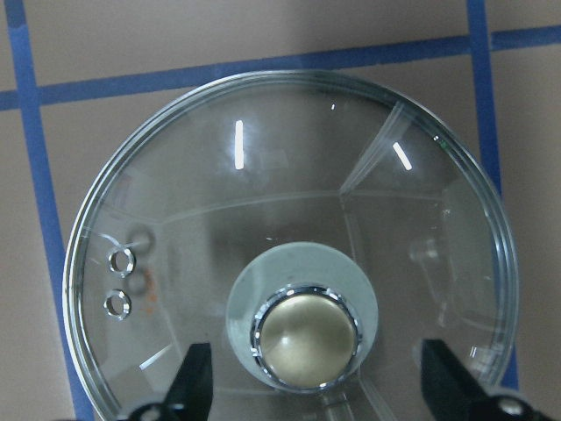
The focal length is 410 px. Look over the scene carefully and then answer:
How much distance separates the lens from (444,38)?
21.2cm

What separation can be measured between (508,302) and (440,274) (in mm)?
41

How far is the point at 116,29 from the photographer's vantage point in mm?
207

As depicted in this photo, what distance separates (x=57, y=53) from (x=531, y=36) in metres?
0.247

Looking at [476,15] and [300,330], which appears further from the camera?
[476,15]

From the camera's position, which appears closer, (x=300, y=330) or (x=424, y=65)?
(x=300, y=330)

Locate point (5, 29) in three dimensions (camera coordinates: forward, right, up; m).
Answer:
(0.205, -0.142, 0.092)

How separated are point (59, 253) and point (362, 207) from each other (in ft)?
0.537

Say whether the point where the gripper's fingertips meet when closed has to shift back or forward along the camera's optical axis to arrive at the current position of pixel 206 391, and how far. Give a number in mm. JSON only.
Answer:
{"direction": "back", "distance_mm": 21}

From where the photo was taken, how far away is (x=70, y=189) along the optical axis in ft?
0.700

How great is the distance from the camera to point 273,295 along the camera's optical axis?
0.530 feet

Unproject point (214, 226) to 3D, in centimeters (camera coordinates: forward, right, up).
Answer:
(21.5, -3.7, -0.9)

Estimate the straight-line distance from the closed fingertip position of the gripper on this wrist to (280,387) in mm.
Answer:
20

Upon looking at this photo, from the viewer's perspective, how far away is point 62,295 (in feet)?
0.713

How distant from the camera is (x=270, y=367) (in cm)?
15.8

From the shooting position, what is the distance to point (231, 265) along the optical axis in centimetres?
21.8

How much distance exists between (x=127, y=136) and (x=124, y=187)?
1.05 inches

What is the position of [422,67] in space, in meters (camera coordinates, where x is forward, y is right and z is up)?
(0.214, 0.073, 0.075)

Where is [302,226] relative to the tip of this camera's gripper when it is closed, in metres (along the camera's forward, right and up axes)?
(0.056, -0.002, 0.049)

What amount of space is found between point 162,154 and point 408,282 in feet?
0.486

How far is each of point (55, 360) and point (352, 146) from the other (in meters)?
0.198

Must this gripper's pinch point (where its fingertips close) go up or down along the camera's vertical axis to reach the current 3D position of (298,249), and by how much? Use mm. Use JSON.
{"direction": "up", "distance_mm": 41}

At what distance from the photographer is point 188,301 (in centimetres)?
21.9

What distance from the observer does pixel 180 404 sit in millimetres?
112
